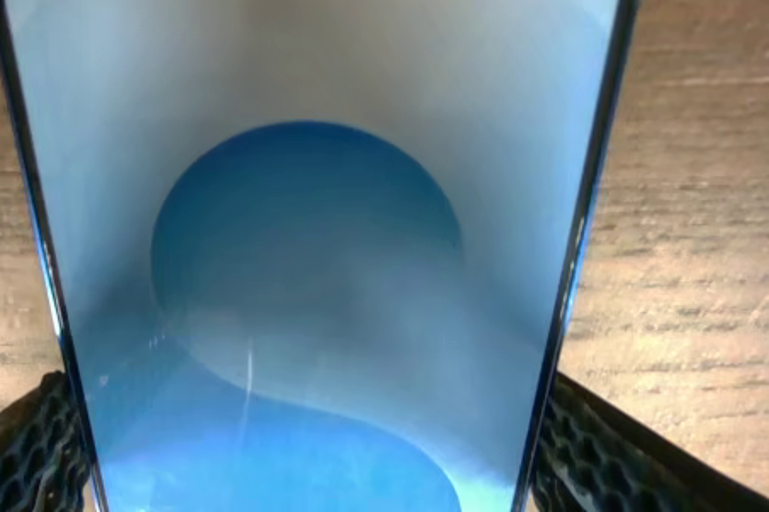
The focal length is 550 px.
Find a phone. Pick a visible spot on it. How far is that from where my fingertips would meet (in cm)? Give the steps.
Where the fingertips would meet: pixel (307, 403), depth ≈ 9.5 cm
Phone: pixel (314, 77), depth ≈ 6.8 cm
Ahead = object depth - fingertip depth = 6.8 - 9.5 = -2.7 cm
Right of the fingertips ≈ 0.1 cm
Down from the fingertips ≈ -5.0 cm
Total distance = sqrt(ahead^2 + right^2 + down^2) = sqrt((-2.7)^2 + 0.1^2 + (-5.0)^2) = 5.7 cm
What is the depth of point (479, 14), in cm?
6.4
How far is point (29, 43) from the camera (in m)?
0.065
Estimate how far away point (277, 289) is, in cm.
7.9
